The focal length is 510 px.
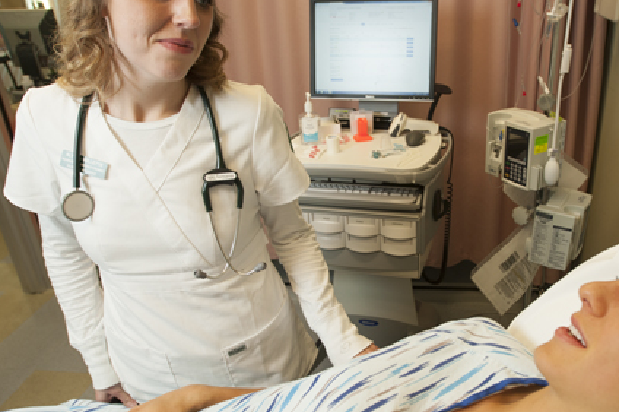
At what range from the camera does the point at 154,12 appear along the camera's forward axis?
1.02m

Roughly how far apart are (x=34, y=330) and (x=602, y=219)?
105 inches

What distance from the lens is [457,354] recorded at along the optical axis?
100 centimetres

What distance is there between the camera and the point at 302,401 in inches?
38.4

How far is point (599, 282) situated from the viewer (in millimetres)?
792

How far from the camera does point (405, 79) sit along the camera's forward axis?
213 centimetres

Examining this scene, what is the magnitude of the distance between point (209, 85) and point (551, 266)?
1230mm

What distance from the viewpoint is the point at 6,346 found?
2547mm

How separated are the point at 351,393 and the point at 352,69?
61.9 inches

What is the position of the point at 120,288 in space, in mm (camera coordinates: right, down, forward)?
(-406, 184, 1208)

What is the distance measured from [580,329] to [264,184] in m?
0.72

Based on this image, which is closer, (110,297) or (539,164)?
(110,297)

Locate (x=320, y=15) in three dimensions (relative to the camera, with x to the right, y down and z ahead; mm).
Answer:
(61, -796, 2192)

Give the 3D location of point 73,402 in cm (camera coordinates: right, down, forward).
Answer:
(-52, 44, 124)

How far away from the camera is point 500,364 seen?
949 mm

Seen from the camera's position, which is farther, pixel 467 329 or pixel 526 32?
pixel 526 32

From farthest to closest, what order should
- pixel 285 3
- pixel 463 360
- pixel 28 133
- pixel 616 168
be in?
1. pixel 285 3
2. pixel 616 168
3. pixel 28 133
4. pixel 463 360

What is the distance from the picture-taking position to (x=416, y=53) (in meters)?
2.09

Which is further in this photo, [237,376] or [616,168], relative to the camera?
[616,168]

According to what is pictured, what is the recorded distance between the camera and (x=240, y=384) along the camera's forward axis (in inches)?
49.0

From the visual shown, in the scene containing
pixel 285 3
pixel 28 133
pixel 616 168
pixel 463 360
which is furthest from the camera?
pixel 285 3

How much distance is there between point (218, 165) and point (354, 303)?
1193 mm

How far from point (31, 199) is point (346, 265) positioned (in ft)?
3.67
